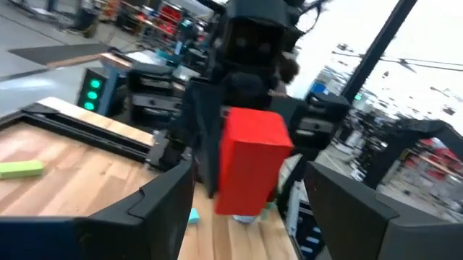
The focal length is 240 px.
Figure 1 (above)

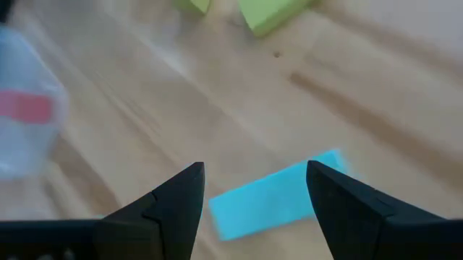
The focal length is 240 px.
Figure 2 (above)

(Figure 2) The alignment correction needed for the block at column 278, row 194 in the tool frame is 2 cm right and 3 cm down.
